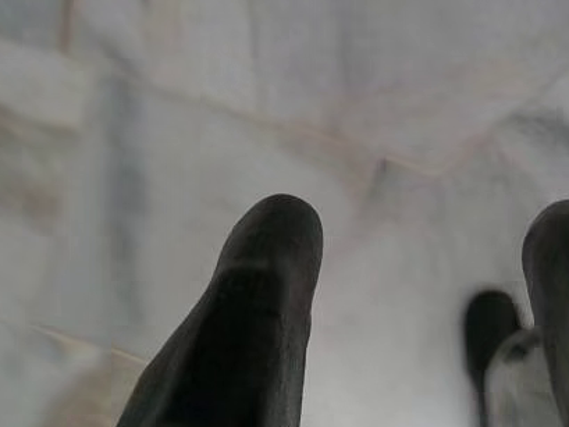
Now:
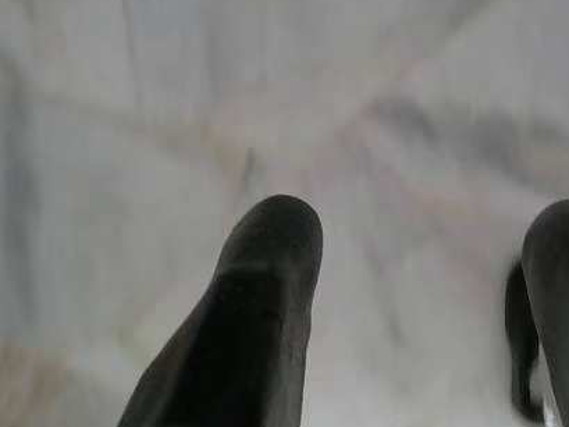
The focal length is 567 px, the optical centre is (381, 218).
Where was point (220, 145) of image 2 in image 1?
[349, 150]
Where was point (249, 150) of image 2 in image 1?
[381, 157]
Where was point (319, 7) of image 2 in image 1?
[461, 9]
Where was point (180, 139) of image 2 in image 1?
[305, 142]
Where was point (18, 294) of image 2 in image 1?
[124, 299]
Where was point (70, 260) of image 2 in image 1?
[181, 266]
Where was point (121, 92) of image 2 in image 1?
[242, 89]
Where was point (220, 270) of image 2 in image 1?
on the gripper
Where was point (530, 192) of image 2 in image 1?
out of view
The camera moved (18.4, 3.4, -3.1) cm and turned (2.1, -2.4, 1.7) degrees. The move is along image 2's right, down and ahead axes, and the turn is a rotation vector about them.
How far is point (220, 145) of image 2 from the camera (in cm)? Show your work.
Same point in image 1: (349, 150)
Lens distortion: small
With the camera's turn undone = (349, 150) rotated by (-2.1, 2.4, -1.7) degrees = (371, 172)
Parallax in x = 371 - 220 = 151 px
Pixels from centre = 371 - 381 = -10 px
Depth = (focal length · move right - pixels from centre · move ahead) / parallax = (567 · 18.4 - (-10) · (-3.1)) / 151 = (10432.8 - 31) / 151 = 10401.8 / 151 = 68.9 cm
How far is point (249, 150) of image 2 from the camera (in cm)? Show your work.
Same point in image 1: (381, 157)
Lens distortion: small
With the camera's turn undone = (381, 157) rotated by (-2.1, 2.4, -1.7) degrees = (403, 178)
Parallax in x = 403 - 249 = 154 px
Pixels from centre = 403 - 381 = 22 px
Depth = (focal length · move right - pixels from centre · move ahead) / parallax = (567 · 18.4 - 22 · (-3.1)) / 154 = (10432.8 - (-68.2)) / 154 = 10501 / 154 = 68.2 cm
